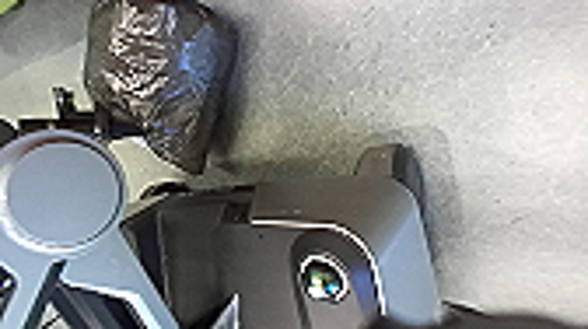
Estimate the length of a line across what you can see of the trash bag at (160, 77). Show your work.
Real size: about 22.8 cm
Opposite edges: (90, 58), (218, 94)
Size in pixels = sqrt((218 - 90)^2 + (94 - 58)^2) = 133 px
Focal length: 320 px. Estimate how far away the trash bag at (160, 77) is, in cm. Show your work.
Depth = focal length * real size / size in pixels = 320 * 22.8 / 133 = 54.9 cm
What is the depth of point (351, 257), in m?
0.306
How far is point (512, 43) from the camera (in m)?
0.411
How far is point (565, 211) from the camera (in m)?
0.436
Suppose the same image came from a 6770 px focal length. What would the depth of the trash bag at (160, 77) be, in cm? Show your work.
Depth = focal length * real size / size in pixels = 6770 * 22.8 / 133 = 1160.6 cm
